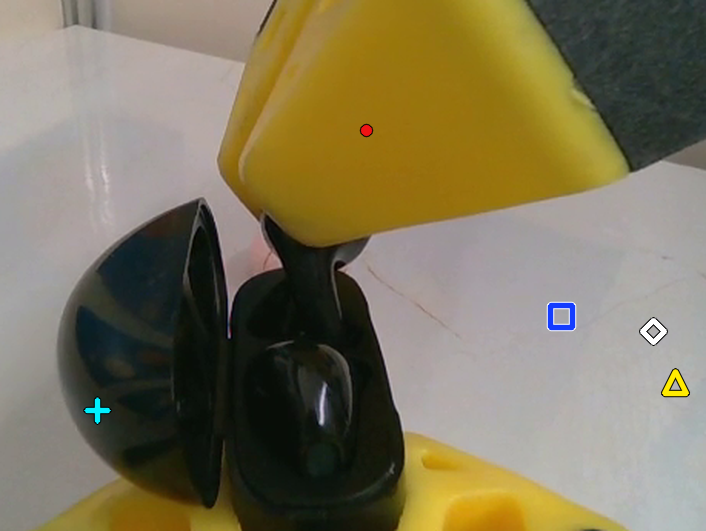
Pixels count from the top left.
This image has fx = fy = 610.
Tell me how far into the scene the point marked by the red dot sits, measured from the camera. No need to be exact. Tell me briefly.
Roughly 65 mm.
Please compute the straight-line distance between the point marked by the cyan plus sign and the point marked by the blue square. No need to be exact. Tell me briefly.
They're about 280 mm apart.
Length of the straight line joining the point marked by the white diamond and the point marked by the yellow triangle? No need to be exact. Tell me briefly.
Best guess: 37 mm.
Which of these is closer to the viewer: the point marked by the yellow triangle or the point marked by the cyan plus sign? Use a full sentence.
The point marked by the cyan plus sign is in front.
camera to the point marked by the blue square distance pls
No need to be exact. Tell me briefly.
It's 314 mm away.
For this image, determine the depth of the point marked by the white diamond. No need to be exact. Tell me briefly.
About 316 mm.
